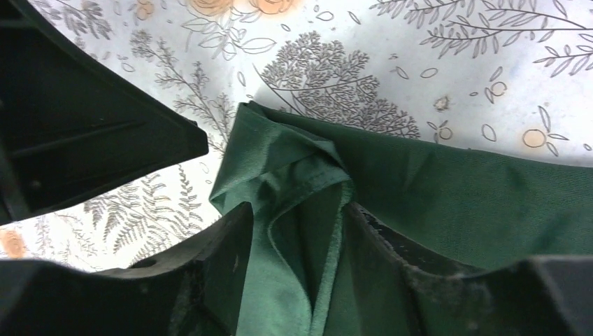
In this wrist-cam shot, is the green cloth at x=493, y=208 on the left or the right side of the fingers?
right

